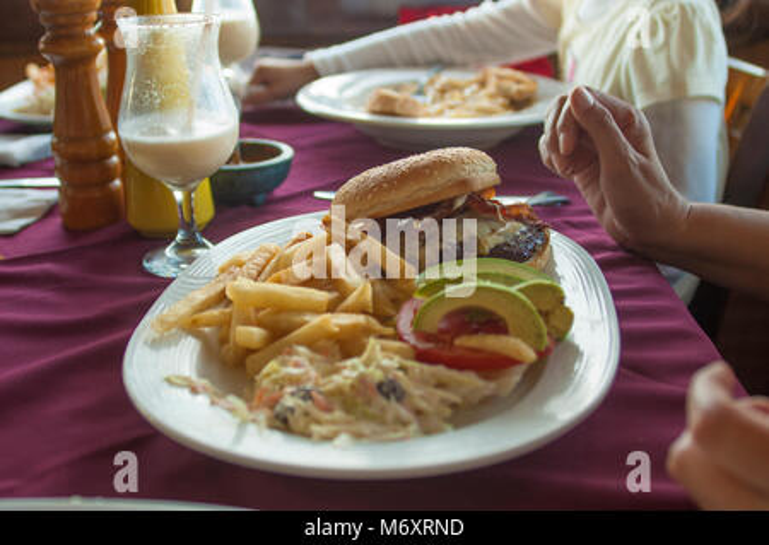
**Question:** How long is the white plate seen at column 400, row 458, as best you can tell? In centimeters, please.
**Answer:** 25.0 cm

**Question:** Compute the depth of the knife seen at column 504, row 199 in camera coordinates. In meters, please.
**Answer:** 0.795 m

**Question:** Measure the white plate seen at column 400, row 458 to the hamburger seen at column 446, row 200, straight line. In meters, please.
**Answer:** 0.255 m

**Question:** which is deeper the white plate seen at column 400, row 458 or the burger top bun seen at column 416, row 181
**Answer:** The burger top bun

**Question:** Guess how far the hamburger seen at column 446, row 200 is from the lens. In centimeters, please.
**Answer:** 71.2 cm

